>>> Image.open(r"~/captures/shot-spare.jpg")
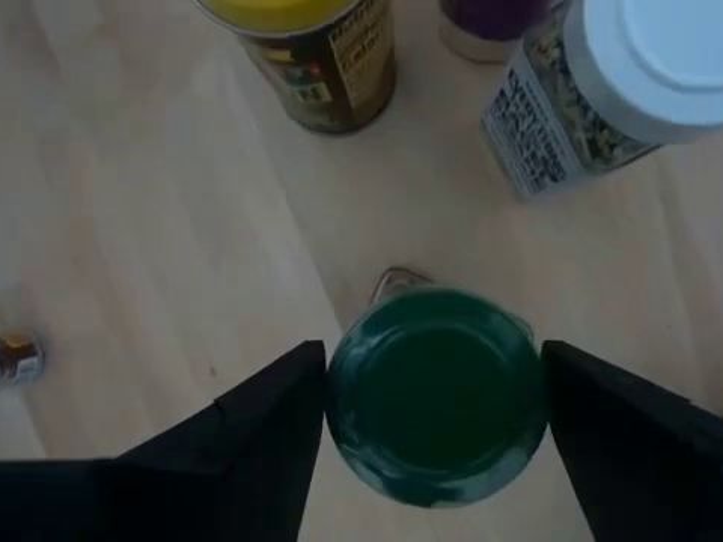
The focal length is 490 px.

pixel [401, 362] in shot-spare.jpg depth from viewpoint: 3.4 in.
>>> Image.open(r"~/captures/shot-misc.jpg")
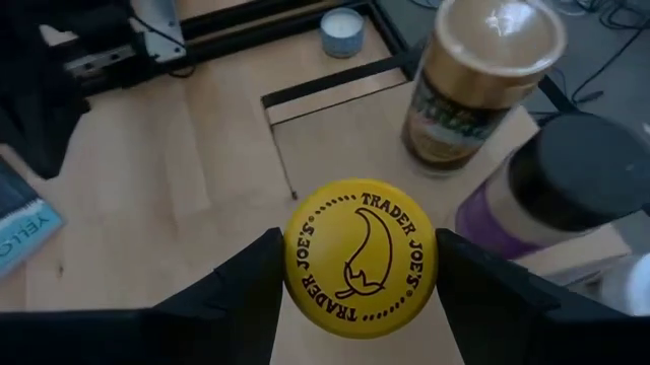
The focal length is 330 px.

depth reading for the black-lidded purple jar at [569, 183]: 4.6 in.
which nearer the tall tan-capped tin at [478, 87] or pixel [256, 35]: The tall tan-capped tin at [478, 87].
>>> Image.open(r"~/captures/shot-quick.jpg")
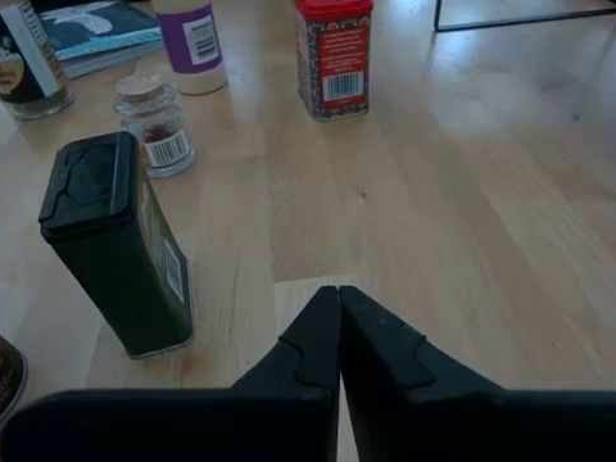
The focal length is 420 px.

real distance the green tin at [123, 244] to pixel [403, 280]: 5.2 in.
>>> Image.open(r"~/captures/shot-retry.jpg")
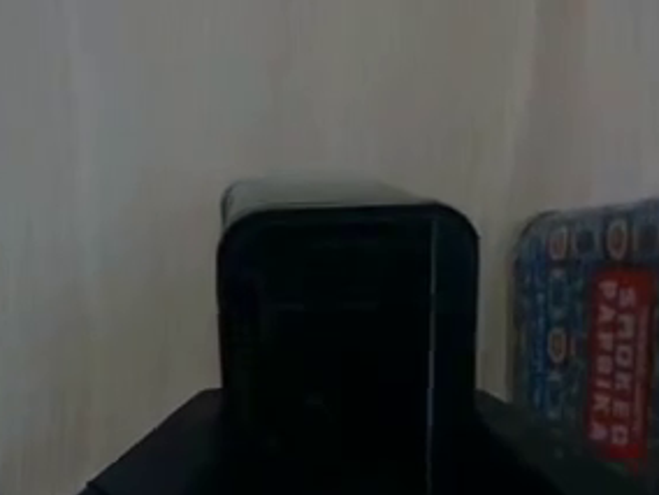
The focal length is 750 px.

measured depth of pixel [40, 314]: 6.6 in.
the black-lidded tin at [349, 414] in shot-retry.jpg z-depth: 3.4 in.
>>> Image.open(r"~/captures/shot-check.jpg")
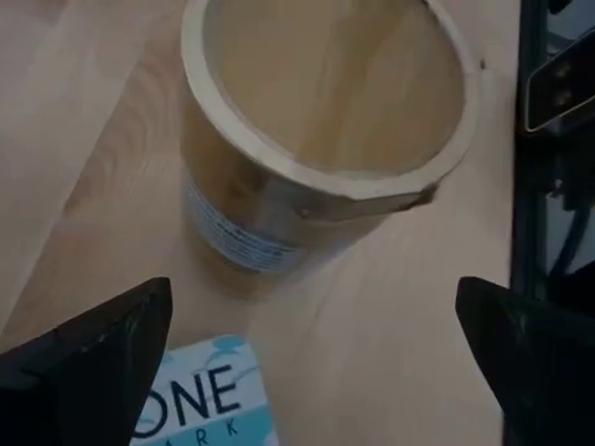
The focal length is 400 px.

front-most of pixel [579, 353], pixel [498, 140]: Pixel [579, 353].
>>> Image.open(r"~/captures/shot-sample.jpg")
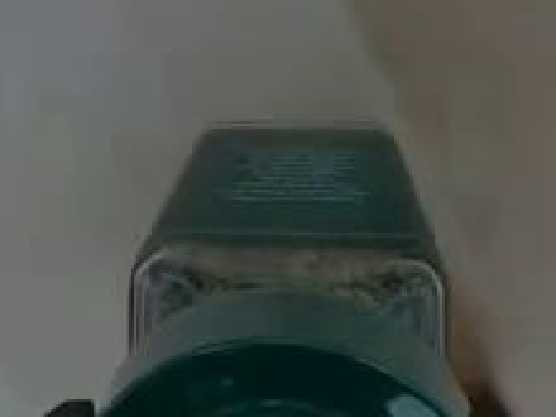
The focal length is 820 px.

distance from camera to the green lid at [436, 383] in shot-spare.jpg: 3.4 in.
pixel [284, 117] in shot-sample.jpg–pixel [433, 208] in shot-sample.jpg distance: 1.6 in.
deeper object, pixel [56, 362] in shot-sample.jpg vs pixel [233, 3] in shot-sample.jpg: Pixel [56, 362] in shot-sample.jpg.
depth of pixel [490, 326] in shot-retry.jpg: 7.1 in.
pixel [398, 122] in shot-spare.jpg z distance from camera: 7.5 in.
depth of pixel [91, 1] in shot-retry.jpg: 6.7 in.
